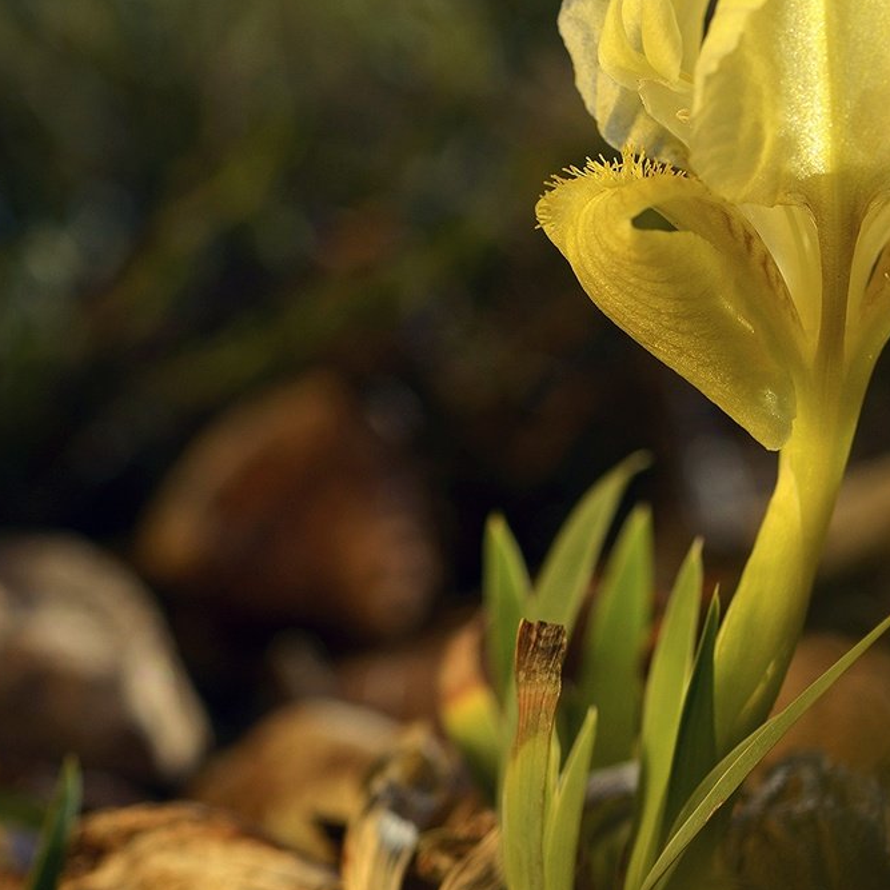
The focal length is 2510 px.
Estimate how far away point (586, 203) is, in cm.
20.9
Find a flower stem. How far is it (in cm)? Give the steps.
Pixel: (793, 509)
Edges: (729, 747), (857, 222)
Size in pixels = sqrt((857 - 729)^2 + (747 - 222)^2) = 540 px
Actual size ≈ 4.6 cm
Distance = focal length * actual size / size in pixels = 2510 * 4.6 / 540 = 21.4 cm
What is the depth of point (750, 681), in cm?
21.6
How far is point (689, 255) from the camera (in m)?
0.207
